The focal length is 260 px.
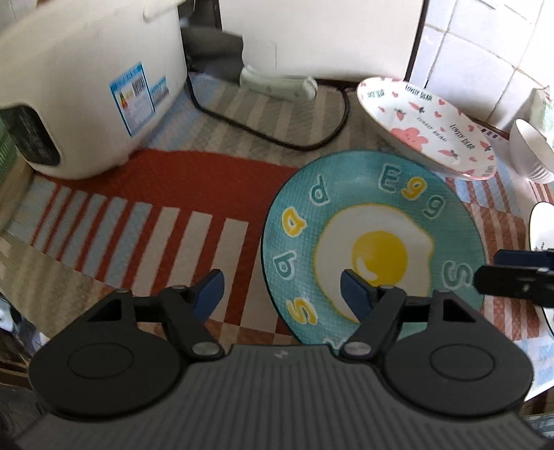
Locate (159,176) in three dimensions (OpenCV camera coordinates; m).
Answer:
(-0.124, -0.038, 0.247)

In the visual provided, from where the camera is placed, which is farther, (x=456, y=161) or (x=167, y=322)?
(x=456, y=161)

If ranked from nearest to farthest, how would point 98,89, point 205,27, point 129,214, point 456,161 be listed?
point 98,89 < point 129,214 < point 456,161 < point 205,27

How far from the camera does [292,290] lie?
174mm

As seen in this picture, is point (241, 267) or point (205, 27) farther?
point (205, 27)

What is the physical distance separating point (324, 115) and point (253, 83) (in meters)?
0.101

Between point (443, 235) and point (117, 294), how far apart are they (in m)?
0.250

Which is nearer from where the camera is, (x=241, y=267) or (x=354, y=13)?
(x=241, y=267)

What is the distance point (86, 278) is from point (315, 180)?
23.4 cm

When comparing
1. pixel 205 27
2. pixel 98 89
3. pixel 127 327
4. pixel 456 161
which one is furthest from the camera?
pixel 205 27

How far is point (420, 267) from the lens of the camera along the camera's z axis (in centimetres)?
19.8

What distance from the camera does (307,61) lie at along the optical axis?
0.310 m

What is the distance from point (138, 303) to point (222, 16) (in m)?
0.339

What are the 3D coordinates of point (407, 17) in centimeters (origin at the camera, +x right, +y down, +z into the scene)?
(16.7, -25.3, 22.9)

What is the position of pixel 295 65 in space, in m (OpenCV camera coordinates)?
(0.023, -0.206, 0.319)

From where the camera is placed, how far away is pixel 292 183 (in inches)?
8.21

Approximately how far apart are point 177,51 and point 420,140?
318 mm

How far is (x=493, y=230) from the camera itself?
8.58 inches

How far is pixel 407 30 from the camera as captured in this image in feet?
0.804

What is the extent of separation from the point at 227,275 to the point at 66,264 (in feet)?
0.576

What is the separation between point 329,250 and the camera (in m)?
0.206

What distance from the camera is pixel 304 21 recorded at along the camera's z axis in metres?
0.260

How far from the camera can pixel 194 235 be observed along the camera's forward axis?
214mm
